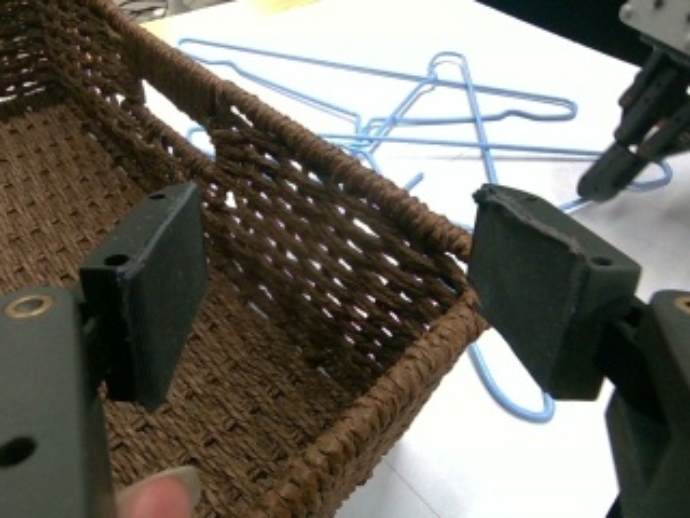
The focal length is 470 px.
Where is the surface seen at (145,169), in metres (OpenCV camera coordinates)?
(-0.129, -0.058, 0.291)

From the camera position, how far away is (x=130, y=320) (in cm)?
7.4

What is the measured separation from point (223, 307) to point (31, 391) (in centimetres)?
20.1

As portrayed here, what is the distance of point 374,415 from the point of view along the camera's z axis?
104 mm

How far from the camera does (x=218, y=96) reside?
202mm

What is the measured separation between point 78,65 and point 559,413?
36.0cm

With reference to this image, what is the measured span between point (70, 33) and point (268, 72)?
18.8 cm

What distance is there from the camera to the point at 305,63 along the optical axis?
46.3 centimetres

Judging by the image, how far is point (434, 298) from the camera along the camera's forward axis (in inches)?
6.47

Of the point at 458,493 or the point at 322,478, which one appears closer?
the point at 322,478

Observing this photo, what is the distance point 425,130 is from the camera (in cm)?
41.0

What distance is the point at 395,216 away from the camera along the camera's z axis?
0.160 m

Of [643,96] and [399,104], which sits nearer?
[643,96]

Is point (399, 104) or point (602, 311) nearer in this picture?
point (602, 311)

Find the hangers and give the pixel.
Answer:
(451,74)

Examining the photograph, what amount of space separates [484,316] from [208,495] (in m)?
0.142

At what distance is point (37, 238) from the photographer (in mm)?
262

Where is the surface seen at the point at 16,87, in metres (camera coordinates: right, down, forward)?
(-0.252, -0.132, 0.334)
